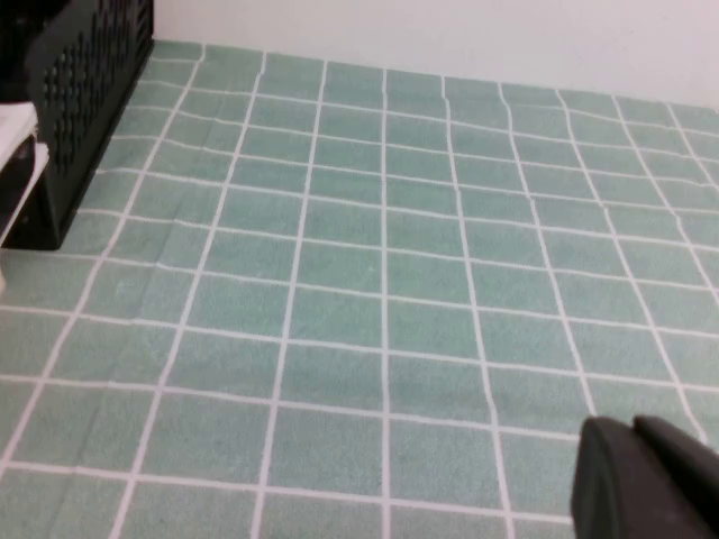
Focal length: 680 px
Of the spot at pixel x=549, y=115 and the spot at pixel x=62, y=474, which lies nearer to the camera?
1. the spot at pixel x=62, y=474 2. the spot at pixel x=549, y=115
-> 1
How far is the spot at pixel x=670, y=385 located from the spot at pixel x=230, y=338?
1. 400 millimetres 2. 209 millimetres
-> 2
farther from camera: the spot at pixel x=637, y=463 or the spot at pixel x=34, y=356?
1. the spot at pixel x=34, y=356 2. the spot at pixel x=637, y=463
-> 1
